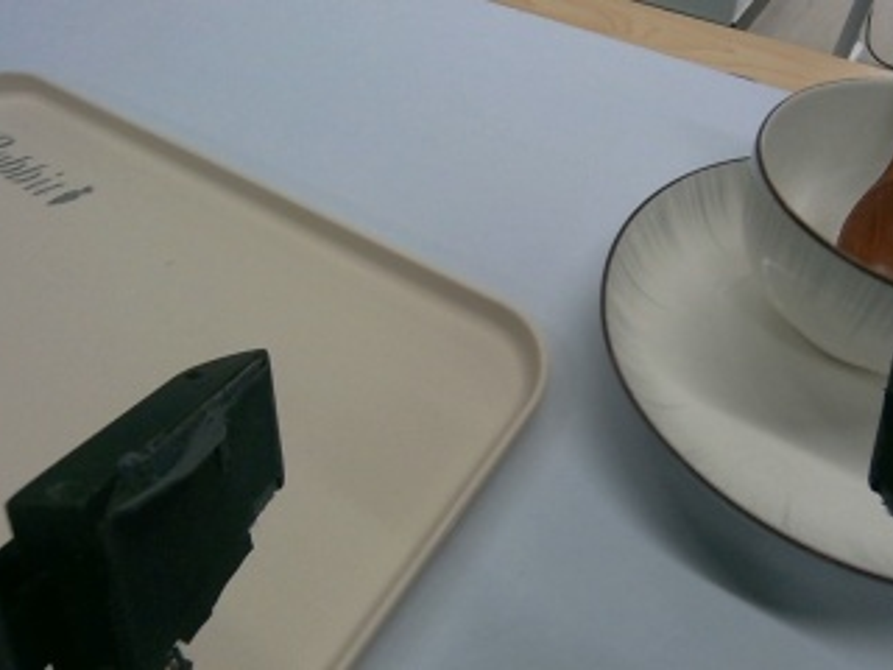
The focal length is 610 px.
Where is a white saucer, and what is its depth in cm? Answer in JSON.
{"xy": [757, 408], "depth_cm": 21.3}
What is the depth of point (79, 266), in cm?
26.3
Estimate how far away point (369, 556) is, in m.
0.19
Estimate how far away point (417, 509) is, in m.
0.20
